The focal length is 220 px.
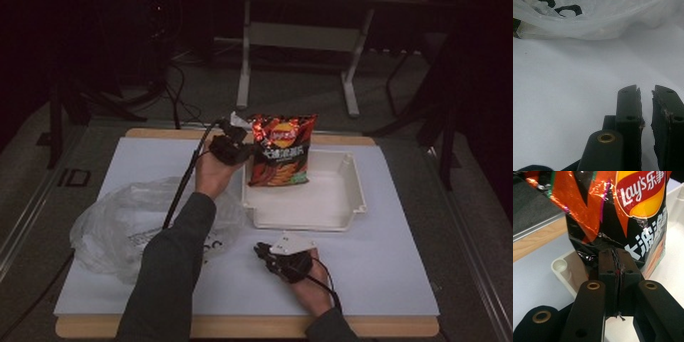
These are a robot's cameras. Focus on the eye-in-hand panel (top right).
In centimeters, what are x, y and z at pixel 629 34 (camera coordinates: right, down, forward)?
(2.7, -4.4, 18.9)

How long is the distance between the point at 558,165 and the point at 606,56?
90 mm

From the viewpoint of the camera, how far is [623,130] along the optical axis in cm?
7.4

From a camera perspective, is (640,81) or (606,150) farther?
(640,81)

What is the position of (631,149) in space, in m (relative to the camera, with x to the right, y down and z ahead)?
(0.012, 0.022, 0.074)

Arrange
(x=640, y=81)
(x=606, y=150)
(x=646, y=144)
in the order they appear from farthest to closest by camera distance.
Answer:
(x=640, y=81), (x=646, y=144), (x=606, y=150)

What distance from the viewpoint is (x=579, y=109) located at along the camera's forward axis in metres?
0.14

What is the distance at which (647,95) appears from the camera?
0.14 meters

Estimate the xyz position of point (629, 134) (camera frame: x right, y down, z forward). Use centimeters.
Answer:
(1.1, 1.7, 7.3)

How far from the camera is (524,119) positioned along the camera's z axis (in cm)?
13.4

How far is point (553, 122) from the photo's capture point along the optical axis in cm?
13.2

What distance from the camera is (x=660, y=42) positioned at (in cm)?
18.1

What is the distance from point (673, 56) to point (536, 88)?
10.6 centimetres

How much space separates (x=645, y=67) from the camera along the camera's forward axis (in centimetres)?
16.2

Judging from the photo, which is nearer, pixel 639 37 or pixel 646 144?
pixel 646 144

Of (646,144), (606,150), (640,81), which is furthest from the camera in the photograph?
(640,81)

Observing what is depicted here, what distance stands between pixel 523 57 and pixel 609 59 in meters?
0.06

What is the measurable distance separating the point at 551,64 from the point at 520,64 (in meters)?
0.02

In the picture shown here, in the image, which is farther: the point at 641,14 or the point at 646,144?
the point at 641,14

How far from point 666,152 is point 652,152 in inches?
1.24

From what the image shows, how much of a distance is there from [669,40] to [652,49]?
0.068 ft

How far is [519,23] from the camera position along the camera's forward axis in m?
0.19

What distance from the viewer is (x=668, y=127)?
7.0 cm
